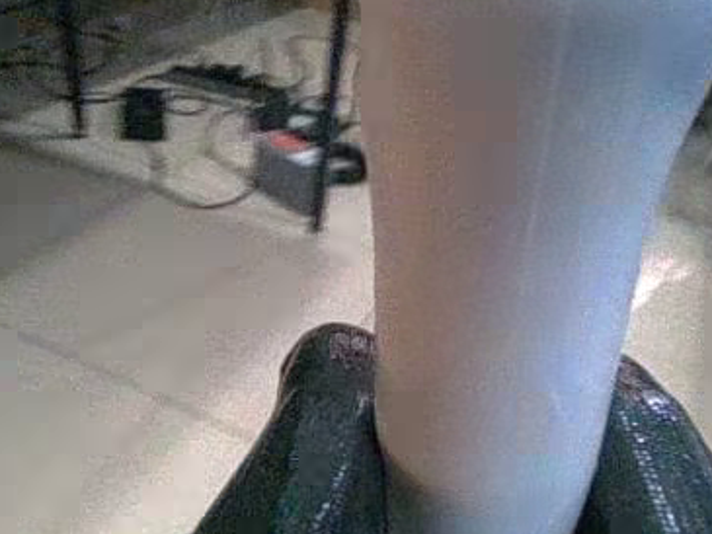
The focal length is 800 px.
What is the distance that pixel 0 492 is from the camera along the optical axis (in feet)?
2.815

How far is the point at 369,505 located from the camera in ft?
0.200

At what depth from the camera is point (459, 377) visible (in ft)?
0.195

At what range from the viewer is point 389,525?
71 mm

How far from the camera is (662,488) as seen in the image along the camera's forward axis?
0.195 feet

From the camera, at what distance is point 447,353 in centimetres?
5.9

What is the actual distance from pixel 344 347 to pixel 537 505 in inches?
0.89

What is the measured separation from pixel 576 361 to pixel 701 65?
23 millimetres

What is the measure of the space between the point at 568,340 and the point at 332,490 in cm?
2.1

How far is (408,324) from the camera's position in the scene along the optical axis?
6.1 cm

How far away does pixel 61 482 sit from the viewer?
34.31 inches

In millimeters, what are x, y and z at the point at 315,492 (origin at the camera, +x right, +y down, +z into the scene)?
(-3, 17, 60)

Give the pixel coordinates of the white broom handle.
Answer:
(519, 221)

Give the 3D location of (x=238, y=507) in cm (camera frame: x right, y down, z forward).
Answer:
(-0.9, 1.9, 6.1)
